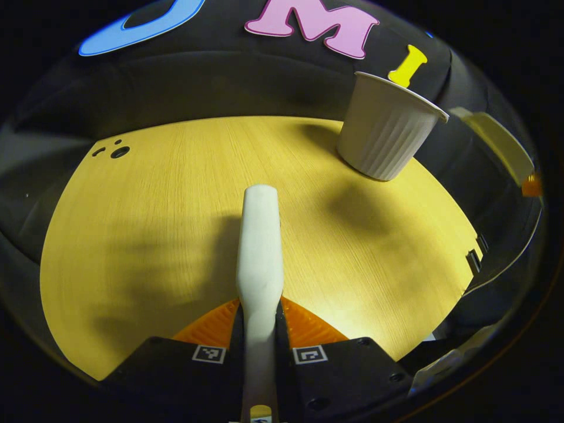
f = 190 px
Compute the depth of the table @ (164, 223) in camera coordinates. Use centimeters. 19.2cm
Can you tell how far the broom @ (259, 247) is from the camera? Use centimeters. 12.6cm
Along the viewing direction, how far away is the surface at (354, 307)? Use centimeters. 17.0cm
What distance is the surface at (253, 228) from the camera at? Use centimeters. 13.4cm
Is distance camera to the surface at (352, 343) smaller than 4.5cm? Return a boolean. false
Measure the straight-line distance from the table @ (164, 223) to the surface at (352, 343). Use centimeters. 22.5cm
